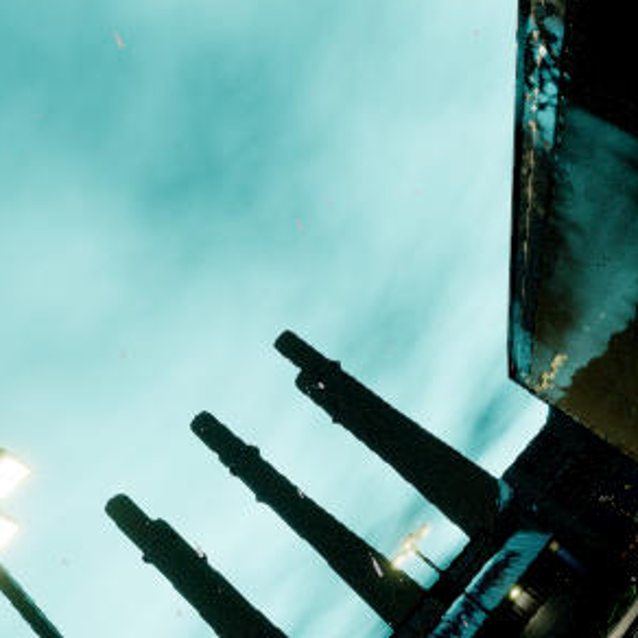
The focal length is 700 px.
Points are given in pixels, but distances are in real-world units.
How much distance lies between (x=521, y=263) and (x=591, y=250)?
74 centimetres

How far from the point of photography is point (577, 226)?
3662 mm

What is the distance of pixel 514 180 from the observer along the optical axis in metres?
3.80

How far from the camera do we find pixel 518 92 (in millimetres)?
3318

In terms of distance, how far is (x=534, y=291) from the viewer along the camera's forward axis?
447 cm

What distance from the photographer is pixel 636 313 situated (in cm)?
380

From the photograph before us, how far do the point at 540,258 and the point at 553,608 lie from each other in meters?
46.5

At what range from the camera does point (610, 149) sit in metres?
3.10

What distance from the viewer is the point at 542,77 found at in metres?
3.11

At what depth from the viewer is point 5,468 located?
10.9 m

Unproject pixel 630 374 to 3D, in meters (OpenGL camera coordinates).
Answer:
(2.02, -0.36, -4.31)

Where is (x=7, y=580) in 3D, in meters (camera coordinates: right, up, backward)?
(-4.31, -3.71, -9.98)

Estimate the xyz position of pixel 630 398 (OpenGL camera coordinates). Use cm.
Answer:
(214, -54, -453)

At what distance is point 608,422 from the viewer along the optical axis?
16.5 feet
